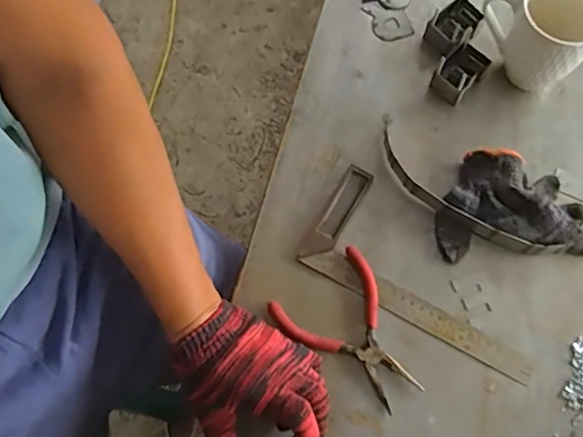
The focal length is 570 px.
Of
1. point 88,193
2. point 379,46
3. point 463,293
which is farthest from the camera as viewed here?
point 379,46

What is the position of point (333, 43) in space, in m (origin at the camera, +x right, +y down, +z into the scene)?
(0.049, -0.193, 0.635)

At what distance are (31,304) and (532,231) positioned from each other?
17.77 inches

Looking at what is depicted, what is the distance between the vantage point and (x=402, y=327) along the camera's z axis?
1.760 feet

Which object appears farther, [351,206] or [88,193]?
[351,206]

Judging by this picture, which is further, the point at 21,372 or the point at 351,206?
the point at 351,206

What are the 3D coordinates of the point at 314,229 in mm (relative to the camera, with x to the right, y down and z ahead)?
(25, 11, 563)

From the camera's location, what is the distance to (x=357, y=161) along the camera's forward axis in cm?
59.2

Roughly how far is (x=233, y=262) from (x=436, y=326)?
0.712 ft

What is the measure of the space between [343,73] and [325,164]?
10.8 cm

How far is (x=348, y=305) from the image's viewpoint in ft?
1.792

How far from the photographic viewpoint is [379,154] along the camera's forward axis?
588mm

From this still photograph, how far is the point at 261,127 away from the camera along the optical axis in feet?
4.770

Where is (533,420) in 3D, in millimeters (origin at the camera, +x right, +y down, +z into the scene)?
(225, 187, 503)

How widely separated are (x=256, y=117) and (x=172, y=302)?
1036 millimetres

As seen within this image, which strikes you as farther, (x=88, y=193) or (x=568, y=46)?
(x=568, y=46)

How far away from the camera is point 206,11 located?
1.564 m

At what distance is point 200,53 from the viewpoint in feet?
4.998

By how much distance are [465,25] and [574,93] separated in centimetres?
14.5

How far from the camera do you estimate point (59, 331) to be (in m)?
0.493

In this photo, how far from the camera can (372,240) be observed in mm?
567

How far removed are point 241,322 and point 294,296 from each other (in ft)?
0.210

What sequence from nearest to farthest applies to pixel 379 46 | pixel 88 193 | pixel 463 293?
pixel 88 193, pixel 463 293, pixel 379 46
